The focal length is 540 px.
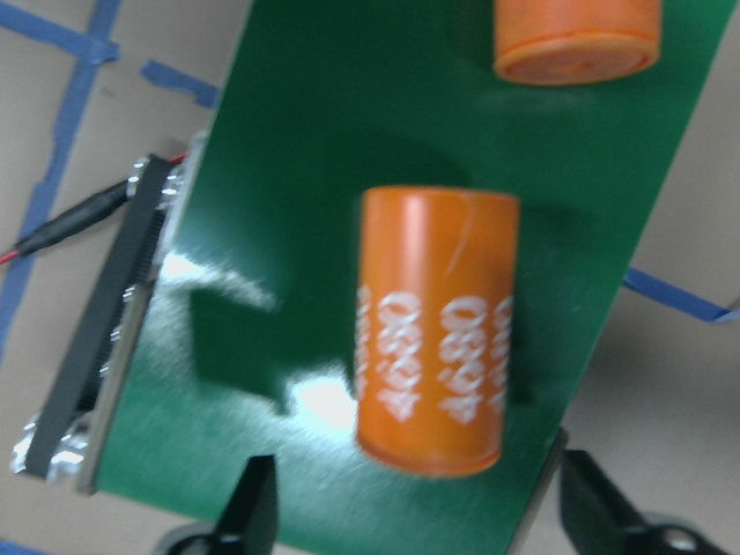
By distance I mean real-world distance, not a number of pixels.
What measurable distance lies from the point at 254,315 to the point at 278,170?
0.159 ft

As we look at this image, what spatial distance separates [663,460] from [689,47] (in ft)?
0.690

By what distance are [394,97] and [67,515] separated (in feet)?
0.822

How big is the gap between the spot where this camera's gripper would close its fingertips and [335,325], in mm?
54

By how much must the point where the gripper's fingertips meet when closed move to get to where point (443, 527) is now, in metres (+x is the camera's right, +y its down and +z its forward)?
(0.013, 0.033, 0.035)

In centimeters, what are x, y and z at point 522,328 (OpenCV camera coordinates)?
(5.2, 1.7, 18.7)

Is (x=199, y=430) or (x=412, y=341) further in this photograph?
(x=199, y=430)

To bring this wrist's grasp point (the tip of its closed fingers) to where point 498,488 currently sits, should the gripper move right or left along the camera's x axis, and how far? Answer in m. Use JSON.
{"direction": "right", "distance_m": 0.033}

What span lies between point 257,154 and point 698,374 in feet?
0.822

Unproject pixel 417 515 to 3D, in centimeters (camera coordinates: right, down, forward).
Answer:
(1.6, 8.5, 19.4)

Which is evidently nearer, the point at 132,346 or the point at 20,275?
the point at 132,346

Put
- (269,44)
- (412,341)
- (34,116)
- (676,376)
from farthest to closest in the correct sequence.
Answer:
(676,376)
(34,116)
(269,44)
(412,341)

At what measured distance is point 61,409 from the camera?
18.8cm

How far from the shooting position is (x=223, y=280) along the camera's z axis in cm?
17.7

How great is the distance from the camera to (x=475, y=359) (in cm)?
15.0

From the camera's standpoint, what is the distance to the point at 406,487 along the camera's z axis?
0.630 feet

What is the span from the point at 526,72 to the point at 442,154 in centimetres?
3.5

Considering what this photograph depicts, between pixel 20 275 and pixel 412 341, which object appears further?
pixel 20 275

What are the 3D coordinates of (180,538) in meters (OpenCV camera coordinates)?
(-0.038, 0.051, 0.106)

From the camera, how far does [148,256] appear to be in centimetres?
20.1

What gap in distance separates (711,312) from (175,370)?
0.852 ft

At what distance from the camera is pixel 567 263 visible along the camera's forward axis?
185mm

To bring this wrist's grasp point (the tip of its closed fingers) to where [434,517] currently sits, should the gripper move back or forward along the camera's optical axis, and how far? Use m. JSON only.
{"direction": "forward", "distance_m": 0.034}

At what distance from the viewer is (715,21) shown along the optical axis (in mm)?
177

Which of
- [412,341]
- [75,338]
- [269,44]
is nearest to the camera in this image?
[412,341]

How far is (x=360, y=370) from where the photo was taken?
0.162 m

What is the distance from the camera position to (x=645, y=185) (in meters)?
0.183
